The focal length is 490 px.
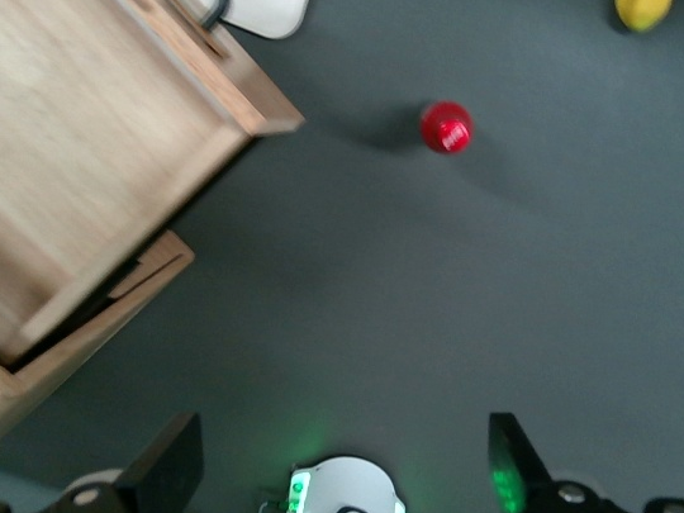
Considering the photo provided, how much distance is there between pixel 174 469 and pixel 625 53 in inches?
24.82

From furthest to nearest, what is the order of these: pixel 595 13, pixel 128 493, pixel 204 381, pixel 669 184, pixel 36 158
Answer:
pixel 204 381
pixel 669 184
pixel 595 13
pixel 36 158
pixel 128 493

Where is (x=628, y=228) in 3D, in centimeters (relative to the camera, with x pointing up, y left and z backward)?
(3.6, -37.0, -60.6)

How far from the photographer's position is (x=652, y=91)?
553 millimetres

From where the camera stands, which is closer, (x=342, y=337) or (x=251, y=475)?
(x=342, y=337)

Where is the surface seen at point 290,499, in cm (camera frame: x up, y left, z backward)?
(-37.8, 7.9, -76.1)

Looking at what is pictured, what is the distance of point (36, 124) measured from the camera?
38.5cm

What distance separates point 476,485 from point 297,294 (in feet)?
1.373

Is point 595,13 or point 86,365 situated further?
point 86,365

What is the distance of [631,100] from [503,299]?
0.954ft

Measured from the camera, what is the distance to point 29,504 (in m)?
0.833

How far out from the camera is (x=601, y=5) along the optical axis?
531 millimetres

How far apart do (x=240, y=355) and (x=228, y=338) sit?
0.098ft

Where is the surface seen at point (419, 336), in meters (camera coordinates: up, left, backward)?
(-0.112, -0.109, -0.679)

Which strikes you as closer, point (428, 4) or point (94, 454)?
point (428, 4)

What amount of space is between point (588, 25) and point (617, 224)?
0.245m

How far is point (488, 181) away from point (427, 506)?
52.4cm

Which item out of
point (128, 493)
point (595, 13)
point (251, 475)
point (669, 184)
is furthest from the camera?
point (251, 475)

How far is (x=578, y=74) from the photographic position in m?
0.555

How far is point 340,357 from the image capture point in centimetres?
70.0

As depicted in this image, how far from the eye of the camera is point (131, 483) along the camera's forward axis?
110 mm

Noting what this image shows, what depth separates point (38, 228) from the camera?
0.409 metres

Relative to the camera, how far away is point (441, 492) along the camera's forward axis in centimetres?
76.1
